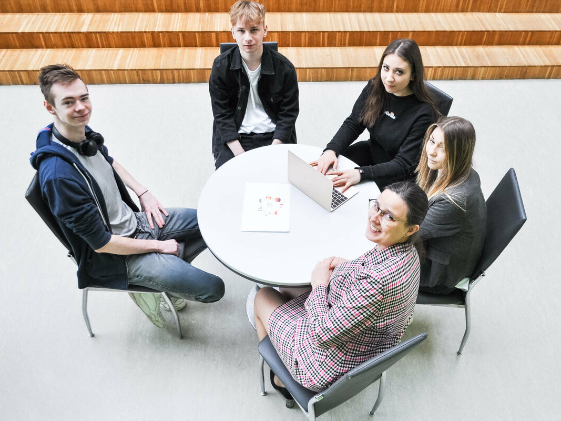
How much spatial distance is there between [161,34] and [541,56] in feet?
10.9

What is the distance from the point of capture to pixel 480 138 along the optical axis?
3621 millimetres

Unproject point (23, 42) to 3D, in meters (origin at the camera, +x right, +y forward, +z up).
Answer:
(-2.19, 4.08, 1.43)

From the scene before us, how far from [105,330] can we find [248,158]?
1.17 metres

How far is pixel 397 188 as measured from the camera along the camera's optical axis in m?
1.59

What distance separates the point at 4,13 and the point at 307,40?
105 inches

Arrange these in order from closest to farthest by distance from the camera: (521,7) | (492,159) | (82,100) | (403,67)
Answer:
(82,100)
(403,67)
(492,159)
(521,7)

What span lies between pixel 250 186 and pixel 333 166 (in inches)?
18.1

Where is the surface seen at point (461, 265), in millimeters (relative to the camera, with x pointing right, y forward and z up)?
(775, 2029, -235)

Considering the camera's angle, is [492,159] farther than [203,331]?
Yes

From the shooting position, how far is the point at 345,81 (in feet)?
13.5

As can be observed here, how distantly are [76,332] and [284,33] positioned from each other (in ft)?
9.56

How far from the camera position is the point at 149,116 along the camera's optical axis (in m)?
3.75

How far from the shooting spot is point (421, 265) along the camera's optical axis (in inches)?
81.5

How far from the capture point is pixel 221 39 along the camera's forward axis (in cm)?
413

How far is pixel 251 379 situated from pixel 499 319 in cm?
136

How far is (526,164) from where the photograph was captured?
3.43 metres

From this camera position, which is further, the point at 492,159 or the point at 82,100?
the point at 492,159

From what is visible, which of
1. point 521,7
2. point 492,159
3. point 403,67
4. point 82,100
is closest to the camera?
point 82,100

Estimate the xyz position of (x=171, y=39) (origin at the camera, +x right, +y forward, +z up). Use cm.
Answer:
(-95, 412, 148)

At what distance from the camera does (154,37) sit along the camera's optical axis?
13.5ft

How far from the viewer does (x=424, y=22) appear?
4.22m
